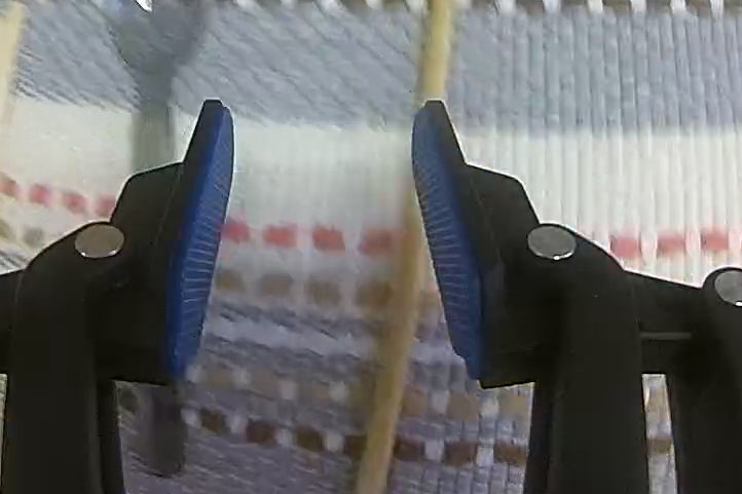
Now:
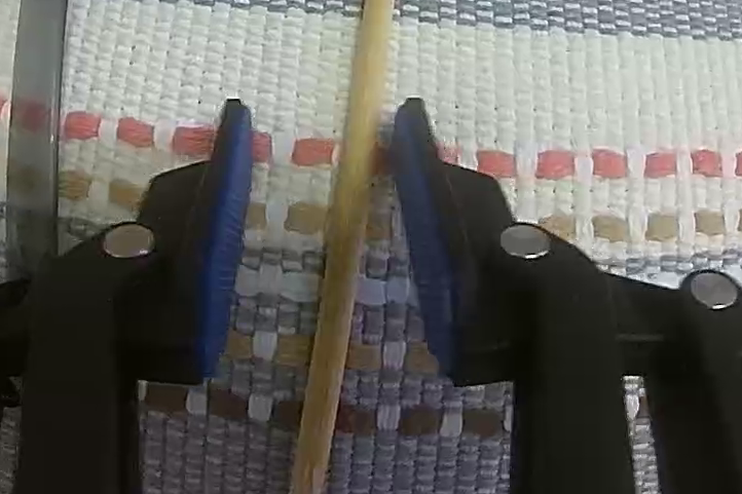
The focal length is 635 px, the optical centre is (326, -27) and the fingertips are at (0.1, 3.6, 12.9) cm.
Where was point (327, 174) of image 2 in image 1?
[387, 260]
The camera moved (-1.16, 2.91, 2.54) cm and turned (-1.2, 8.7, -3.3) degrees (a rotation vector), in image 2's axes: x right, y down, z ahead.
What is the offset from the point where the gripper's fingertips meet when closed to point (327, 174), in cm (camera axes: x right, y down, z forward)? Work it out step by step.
In image 1: (387, 260)
Lens distortion: too large to triangulate
Estimated depth ≈ 12.7 cm
Right of the camera ≈ 0.0 cm
Down from the camera ≈ 4.2 cm
Offset = (right, down, depth) - fingertips = (0.0, 4.2, 12.7) - (0.1, 3.6, 12.9) = (-0.1, 0.6, -0.2) cm
Would closing now pinch that exact spot? yes
